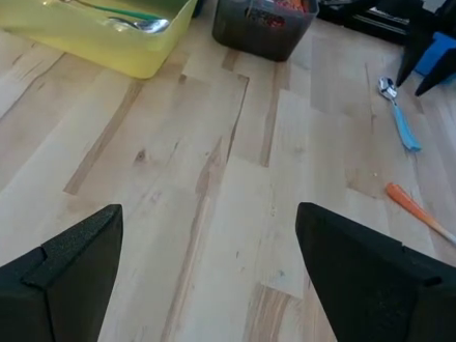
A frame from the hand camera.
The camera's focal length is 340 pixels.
In the plane at right angles to the fingers, the tool must move to align with the dark bin seen at (244, 34) by 7.9 centimetres to the right and 5.9 centimetres up.
In the plane at right angles to the fingers, the tool must move to align with the yellow bin seen at (73, 27) by 13.6 centimetres to the left and 6.6 centimetres up.
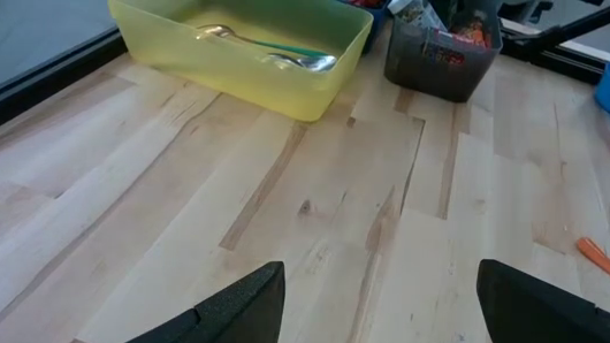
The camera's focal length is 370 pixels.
In the plane at right angles to the fingers, the tool must move to align with the yellow bin seen at (229, 65) by 13.6 centimetres to the left and 6.6 centimetres up.
In the plane at right angles to the fingers, the tool must move to align with the dark bin seen at (436, 65) by 9.8 centimetres to the right and 6.8 centimetres up.
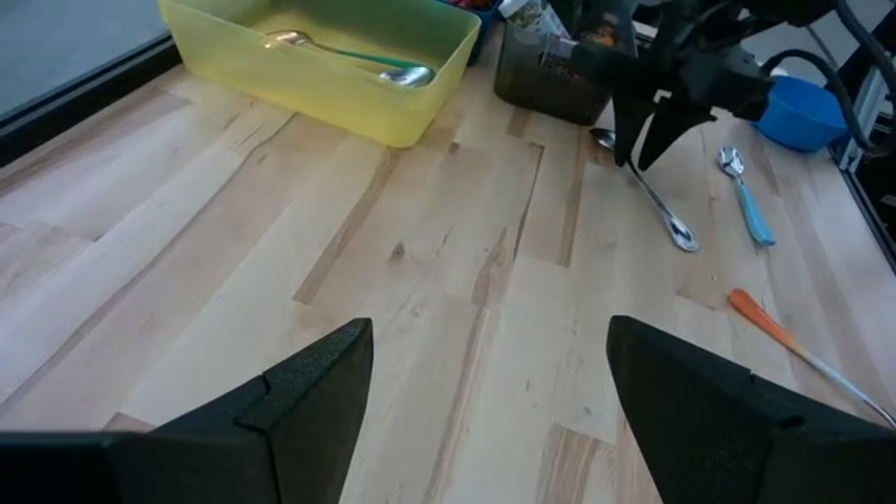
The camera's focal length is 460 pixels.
In the plane at right angles to the fingers, the tool must move to align with the yellow bin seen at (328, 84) by 11.6 centimetres to the left and 6.1 centimetres up.
